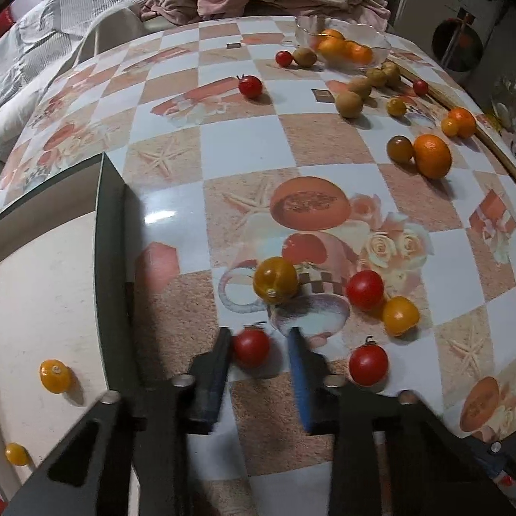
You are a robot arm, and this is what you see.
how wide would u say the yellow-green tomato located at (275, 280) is 2.3cm
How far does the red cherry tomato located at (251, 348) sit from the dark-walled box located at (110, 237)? 10.1cm
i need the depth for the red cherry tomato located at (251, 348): 11.2cm
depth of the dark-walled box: 12.4cm
